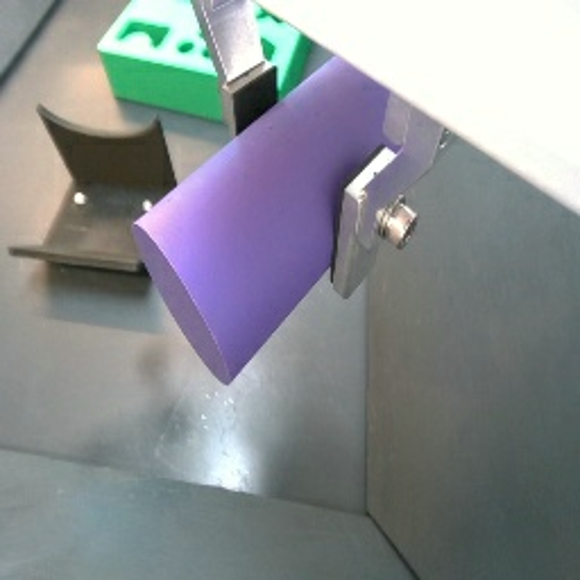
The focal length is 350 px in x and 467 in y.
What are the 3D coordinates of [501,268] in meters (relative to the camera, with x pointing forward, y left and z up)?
(0.229, -0.142, 0.010)

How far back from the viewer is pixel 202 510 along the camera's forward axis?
0.23m

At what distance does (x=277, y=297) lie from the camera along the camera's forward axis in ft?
0.36

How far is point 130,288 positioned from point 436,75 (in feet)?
1.09

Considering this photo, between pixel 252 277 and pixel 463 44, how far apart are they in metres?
0.07

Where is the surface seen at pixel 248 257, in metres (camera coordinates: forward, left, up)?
(0.103, 0.010, 0.007)

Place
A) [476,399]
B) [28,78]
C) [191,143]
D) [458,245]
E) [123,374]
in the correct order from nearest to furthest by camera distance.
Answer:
[476,399] < [458,245] < [123,374] < [191,143] < [28,78]

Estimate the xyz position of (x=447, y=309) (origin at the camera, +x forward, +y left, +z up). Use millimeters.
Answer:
(251, -117, -10)

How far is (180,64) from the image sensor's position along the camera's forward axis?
1.317 ft

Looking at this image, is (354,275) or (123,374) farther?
(123,374)

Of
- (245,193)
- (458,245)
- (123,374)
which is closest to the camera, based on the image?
(245,193)

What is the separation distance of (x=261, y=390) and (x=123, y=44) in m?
0.36

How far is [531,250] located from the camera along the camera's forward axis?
0.714 feet

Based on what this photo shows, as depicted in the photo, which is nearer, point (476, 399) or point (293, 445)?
point (476, 399)

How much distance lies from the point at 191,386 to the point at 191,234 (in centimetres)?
21.5

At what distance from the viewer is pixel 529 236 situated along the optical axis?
22.1 centimetres

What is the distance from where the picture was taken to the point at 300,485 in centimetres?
26.4

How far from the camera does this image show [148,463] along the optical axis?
0.27 metres

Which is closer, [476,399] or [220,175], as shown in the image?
[220,175]

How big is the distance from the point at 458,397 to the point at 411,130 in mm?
170

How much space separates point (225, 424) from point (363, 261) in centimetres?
19.7

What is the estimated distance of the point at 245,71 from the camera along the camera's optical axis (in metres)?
0.13

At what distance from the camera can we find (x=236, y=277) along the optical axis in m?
0.10
